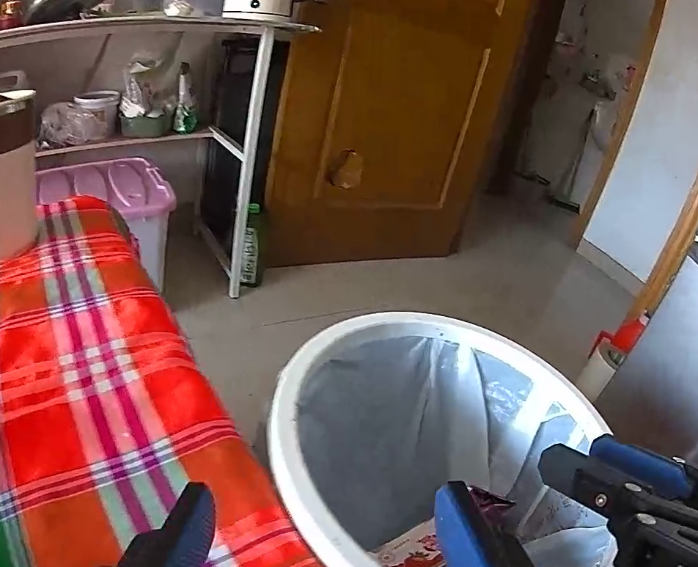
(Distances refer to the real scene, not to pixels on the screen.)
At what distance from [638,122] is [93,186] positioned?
2437mm

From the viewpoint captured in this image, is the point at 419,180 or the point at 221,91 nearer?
the point at 221,91

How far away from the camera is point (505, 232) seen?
225.8 centimetres

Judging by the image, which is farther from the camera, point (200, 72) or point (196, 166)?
point (196, 166)

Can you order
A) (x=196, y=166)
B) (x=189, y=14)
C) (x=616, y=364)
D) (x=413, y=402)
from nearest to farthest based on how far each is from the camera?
(x=413, y=402) → (x=189, y=14) → (x=616, y=364) → (x=196, y=166)

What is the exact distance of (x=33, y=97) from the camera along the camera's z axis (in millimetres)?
277

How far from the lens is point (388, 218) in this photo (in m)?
1.496

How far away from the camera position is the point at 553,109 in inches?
113.70

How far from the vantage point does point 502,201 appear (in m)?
2.810

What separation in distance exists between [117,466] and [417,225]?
1.468 meters

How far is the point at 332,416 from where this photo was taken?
0.302 meters

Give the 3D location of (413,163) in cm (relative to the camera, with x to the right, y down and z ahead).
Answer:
(21.0, -39.3, 142.7)

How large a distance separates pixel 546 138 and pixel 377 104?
228.5 centimetres

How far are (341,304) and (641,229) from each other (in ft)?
5.962

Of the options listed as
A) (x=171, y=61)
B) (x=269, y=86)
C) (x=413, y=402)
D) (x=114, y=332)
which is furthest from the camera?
(x=269, y=86)

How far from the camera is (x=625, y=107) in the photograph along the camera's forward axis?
1978 millimetres

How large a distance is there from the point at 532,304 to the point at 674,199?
1162 millimetres

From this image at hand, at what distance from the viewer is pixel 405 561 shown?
11.46 inches

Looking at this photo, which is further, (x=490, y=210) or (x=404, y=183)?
(x=490, y=210)

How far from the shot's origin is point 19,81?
82.1cm

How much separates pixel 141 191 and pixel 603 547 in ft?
3.310

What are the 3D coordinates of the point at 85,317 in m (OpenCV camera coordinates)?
(-0.174, 0.016, 0.262)

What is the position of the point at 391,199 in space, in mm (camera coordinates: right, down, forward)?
(137, -277, 1454)
